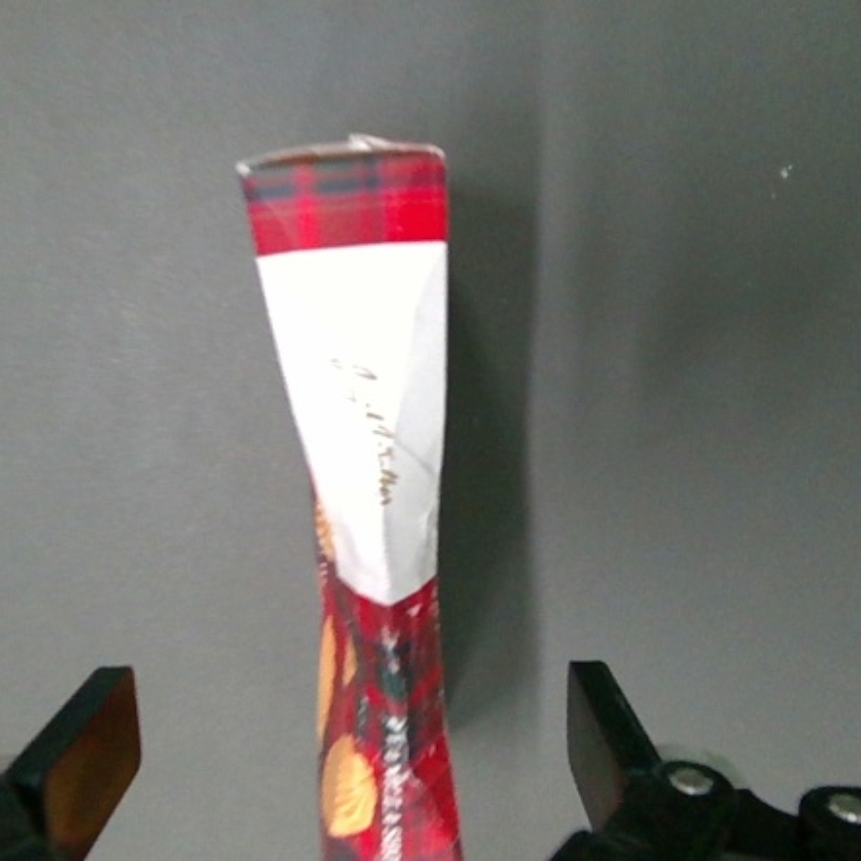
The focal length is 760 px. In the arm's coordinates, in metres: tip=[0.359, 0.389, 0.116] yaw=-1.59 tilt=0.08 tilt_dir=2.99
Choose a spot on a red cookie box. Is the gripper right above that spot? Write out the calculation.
Red cookie box: pixel (363, 519)
Where the gripper would land: (350, 648)
Offset right in the picture ~ 0.003 m
Offset up in the picture ~ 0.033 m
Picture right, in the arm's axes = (cos(yaw), sin(yaw)) = (cos(-1.59), sin(-1.59)) = (-0.019, -1.000)
Picture up, in the arm's axes = (-sin(yaw), cos(yaw)) = (1.000, -0.019)
Move = offset right * picture right + offset up * picture up = 0.003 * (-0.019, -1.000) + 0.033 * (1.000, -0.019) = (0.033, -0.004) m
Target = tip + move = (0.359, 0.389) + (0.033, -0.004) = (0.392, 0.385) m
Distance to move = sqrt(0.033**2 + (-0.004)**2) = 0.033 m
Lined up (within 0.02 m)? 0.033 >= 0.02, so no
